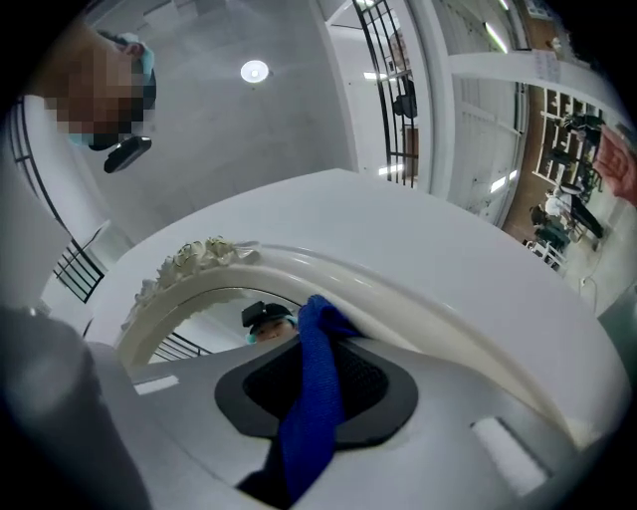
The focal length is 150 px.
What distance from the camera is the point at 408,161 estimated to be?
7.168 ft

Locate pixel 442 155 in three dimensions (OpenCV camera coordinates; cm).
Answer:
(174.1, -142.4, 150.5)

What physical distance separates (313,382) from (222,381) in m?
0.051

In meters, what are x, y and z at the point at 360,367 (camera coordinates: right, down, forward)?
(0.023, 0.059, 0.070)

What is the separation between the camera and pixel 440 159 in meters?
1.559

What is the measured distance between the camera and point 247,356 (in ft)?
0.223

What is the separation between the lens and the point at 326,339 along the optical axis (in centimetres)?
9.4

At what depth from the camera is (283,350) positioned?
79 millimetres

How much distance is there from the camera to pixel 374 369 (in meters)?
0.061

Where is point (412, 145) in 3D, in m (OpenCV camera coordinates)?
(1.628, -1.921, 1.984)

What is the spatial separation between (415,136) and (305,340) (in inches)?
124.43

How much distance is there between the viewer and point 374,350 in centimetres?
7.7

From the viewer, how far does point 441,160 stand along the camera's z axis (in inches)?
61.08

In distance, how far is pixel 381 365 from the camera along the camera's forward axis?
61 millimetres

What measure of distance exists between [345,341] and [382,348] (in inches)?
0.96
